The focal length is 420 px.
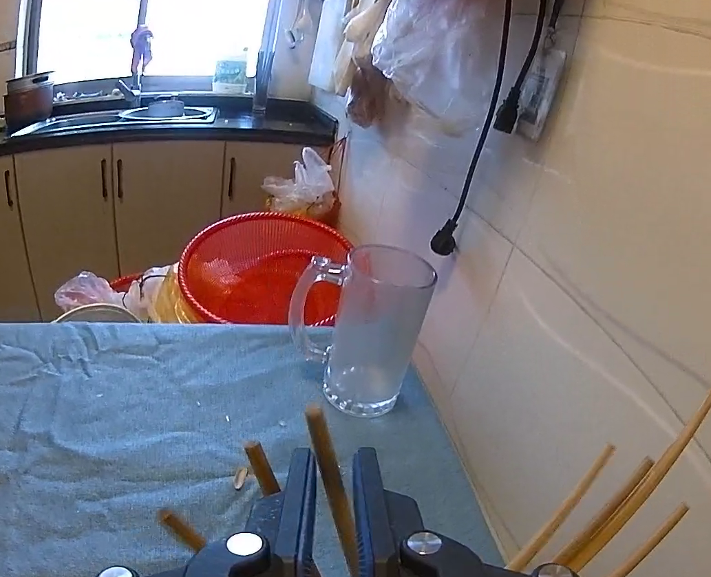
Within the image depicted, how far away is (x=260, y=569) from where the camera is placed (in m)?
0.065

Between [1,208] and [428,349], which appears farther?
[1,208]

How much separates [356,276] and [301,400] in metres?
0.143

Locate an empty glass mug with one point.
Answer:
[374,334]

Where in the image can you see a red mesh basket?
(263,272)

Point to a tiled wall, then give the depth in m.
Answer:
[683,238], 0.268 m

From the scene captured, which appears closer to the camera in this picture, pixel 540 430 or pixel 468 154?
pixel 540 430

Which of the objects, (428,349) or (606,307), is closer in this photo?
(606,307)

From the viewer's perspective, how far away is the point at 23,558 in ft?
0.616

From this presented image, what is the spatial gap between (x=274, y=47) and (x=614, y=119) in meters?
1.574

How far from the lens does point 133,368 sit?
15.25 inches

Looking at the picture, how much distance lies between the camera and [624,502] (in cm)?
12.7

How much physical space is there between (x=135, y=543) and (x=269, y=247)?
70.7 centimetres

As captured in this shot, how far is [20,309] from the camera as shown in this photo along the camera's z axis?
1263mm

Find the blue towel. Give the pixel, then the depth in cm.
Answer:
(29,430), 28.4 cm

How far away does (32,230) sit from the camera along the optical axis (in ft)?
3.746

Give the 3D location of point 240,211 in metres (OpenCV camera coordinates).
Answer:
(-0.375, -0.262, 1.353)

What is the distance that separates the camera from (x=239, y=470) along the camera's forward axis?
31.4 cm

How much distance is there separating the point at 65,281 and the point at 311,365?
4.273ft

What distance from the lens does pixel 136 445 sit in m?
0.308

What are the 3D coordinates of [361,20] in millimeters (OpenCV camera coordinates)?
(18, -538, 722)
